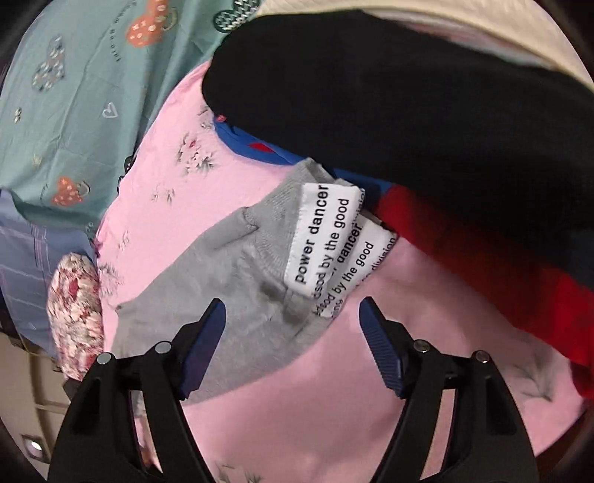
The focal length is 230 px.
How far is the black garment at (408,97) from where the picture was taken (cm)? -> 11.9 centimetres
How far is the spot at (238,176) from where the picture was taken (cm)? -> 26.4 centimetres
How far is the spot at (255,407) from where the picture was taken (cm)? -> 15.1 centimetres
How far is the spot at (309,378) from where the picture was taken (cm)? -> 13.8 centimetres
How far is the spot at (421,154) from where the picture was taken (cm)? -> 10.2 centimetres
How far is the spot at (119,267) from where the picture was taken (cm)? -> 46.4 centimetres
